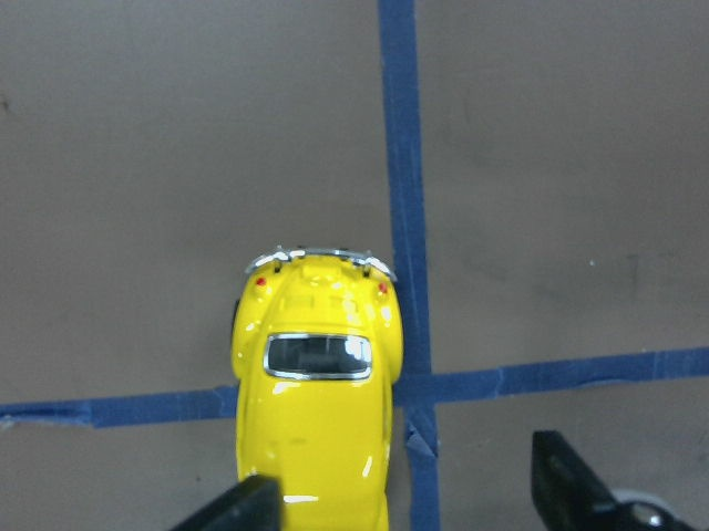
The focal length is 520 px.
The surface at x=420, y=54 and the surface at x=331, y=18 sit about 0.03 m from each other.
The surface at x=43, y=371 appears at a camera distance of 0.16 m.
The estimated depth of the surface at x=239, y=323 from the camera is 0.13 m.
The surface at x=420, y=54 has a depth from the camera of 0.14 m.
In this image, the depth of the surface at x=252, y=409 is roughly 0.12 m.
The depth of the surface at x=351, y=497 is 0.13 m.
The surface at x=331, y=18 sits 0.14 m from the camera.
